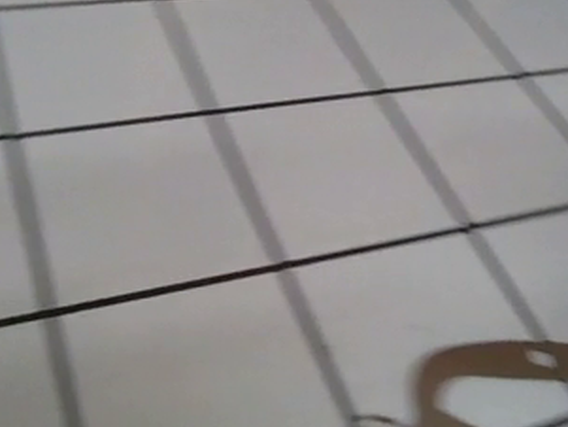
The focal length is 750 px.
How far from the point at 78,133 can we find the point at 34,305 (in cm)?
9.8

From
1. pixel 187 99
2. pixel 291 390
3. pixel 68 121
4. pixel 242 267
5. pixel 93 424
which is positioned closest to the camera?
pixel 93 424

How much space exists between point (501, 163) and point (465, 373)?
13.6cm

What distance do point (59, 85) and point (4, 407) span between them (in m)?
0.175

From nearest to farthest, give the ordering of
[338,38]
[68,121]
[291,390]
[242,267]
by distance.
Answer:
[291,390]
[242,267]
[68,121]
[338,38]

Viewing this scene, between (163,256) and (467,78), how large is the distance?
0.226 meters

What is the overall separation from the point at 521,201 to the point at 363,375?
5.60 inches

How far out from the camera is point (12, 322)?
0.288 m

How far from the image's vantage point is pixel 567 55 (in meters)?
0.483

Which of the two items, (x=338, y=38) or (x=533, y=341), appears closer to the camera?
(x=533, y=341)

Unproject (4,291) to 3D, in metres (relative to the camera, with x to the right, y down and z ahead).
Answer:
(-0.111, 0.031, 0.294)

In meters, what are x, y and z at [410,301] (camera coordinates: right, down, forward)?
(0.055, 0.038, 0.329)

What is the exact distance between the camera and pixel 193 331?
299mm

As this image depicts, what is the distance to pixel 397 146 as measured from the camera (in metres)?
0.394

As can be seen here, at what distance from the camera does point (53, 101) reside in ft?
1.205

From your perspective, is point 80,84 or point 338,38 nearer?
point 80,84

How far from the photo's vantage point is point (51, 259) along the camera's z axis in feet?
1.008

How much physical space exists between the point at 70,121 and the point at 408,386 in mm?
200

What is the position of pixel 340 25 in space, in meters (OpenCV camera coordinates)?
(0.034, -0.115, 0.456)

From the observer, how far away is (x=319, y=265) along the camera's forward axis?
1.093ft

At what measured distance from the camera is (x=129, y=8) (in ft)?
1.401

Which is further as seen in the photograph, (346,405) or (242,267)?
(242,267)

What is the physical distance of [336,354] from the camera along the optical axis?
0.305 meters
